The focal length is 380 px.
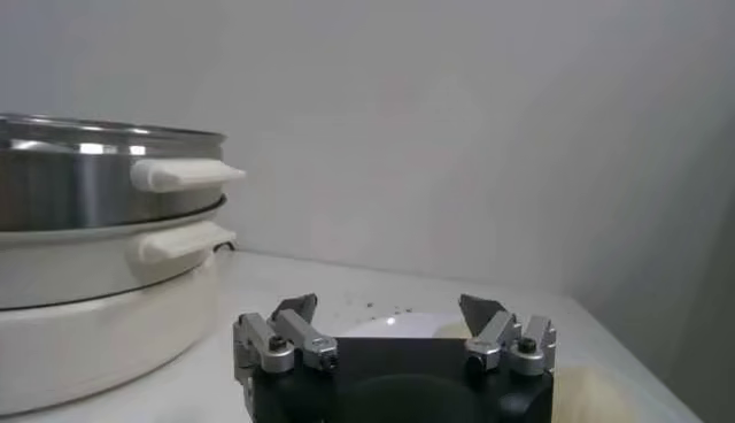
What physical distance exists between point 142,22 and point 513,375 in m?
0.81

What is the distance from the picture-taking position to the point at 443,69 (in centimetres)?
61.2

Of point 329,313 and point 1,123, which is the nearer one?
point 1,123

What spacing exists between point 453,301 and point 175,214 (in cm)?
42.4

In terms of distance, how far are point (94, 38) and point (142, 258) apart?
63.3 cm

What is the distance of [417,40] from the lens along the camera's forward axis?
61.0 cm

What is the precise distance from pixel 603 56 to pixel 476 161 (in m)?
0.25

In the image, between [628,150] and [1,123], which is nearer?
[1,123]

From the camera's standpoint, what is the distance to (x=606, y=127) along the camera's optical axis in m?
0.59

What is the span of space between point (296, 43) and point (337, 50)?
7.1cm

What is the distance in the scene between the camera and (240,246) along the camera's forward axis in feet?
2.36

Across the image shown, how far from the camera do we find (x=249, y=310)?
493 millimetres

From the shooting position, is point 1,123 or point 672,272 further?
point 672,272

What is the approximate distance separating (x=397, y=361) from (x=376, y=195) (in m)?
0.53

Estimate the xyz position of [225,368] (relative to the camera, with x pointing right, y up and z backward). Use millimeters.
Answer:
(-146, -155, -373)

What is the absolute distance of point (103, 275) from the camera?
0.28 m

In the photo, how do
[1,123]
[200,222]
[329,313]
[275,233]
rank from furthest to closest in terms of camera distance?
[275,233] > [329,313] > [200,222] > [1,123]

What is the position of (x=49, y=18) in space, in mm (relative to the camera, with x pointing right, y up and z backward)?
(-595, 358, -691)

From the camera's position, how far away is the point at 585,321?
1.879 ft

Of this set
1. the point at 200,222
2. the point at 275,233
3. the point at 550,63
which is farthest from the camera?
the point at 275,233

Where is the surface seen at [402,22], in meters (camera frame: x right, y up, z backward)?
(0.050, 0.310, -0.610)

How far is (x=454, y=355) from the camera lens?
153 mm

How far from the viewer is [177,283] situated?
1.122ft
